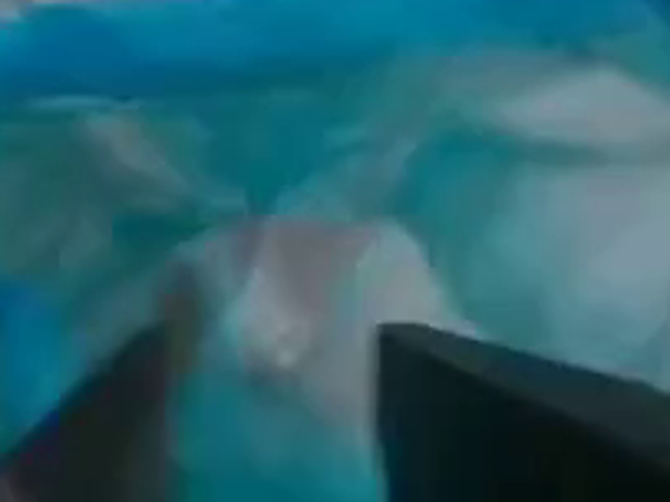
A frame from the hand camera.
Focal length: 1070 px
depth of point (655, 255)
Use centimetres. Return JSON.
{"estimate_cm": 13.9}
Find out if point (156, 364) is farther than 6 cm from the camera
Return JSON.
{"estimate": true}
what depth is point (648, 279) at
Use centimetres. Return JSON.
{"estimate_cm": 13.7}
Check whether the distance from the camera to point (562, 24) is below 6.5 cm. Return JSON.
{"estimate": false}
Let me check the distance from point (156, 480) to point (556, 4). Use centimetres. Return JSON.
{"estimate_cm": 9.3}
